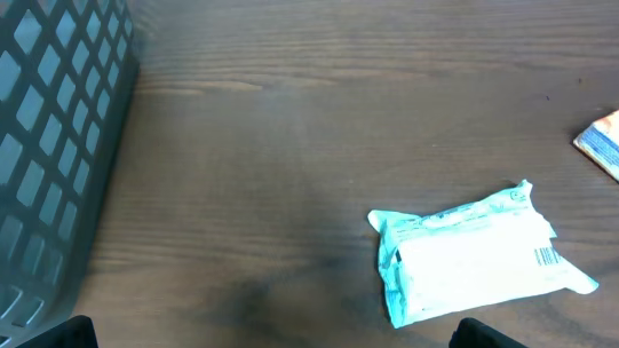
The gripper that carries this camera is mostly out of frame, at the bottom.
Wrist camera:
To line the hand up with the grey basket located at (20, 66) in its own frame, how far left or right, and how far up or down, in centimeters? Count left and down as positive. [13.5, -5.2]
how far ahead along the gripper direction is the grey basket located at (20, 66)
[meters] 0.141
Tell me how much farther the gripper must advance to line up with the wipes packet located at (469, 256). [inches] 5.1
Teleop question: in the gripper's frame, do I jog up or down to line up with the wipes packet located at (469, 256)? down
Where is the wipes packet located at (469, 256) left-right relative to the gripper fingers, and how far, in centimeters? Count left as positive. -12.8
